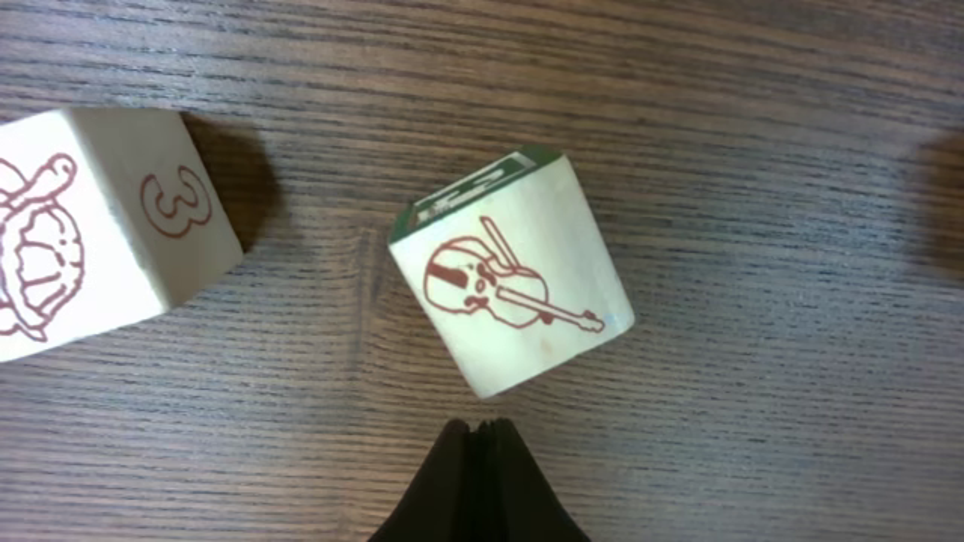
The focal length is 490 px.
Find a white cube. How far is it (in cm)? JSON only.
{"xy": [118, 240], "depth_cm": 6.9}
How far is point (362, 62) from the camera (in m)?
0.092
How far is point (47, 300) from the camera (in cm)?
7.1
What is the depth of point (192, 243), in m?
0.083
